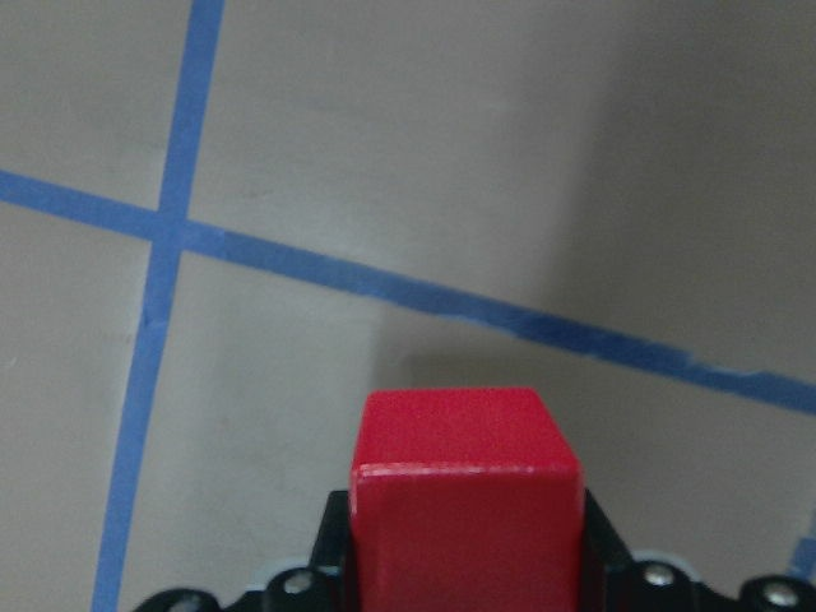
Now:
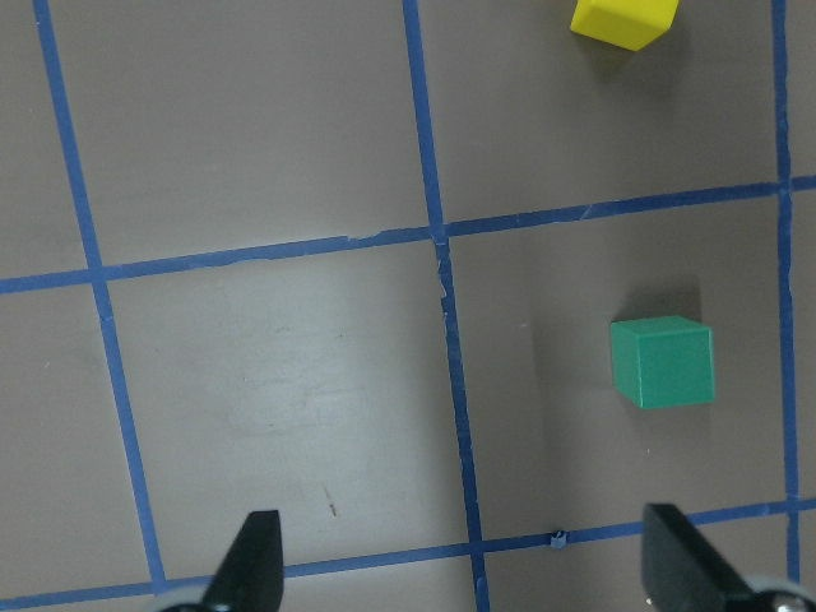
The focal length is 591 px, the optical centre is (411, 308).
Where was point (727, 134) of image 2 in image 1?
out of view
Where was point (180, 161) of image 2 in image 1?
[427, 69]
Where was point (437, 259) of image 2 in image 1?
out of view
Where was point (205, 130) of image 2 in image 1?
[508, 26]
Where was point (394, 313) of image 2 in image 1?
[708, 528]
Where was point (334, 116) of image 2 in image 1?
[790, 103]
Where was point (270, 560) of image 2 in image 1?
on the gripper
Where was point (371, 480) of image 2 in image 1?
out of view
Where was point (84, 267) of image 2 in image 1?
[148, 207]
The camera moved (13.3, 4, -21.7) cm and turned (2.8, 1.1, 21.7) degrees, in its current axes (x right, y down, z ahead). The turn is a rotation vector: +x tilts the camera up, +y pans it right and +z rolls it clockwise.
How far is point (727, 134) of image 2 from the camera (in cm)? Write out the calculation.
In image 1: out of view, so can't triangulate
Depth by eye ≈ 40.5 cm
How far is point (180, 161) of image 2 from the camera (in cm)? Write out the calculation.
In image 1: (427, 69)
Lens distortion: small
With the camera's turn undone = (427, 69) rotated by (-2.8, -1.1, -21.7) degrees = (333, 114)
Shift in x = 333 − 180 = 153 px
Pixels from centre = 333 − 411 = -78 px
Depth = (focal length × move right − pixels from centre × move ahead) ÷ shift = (591 × 13.3 − (-78) × (-21.7)) ÷ 153 = (7860.3 − 1692.6) ÷ 153 = 6167.7 ÷ 153 = 40.3 cm
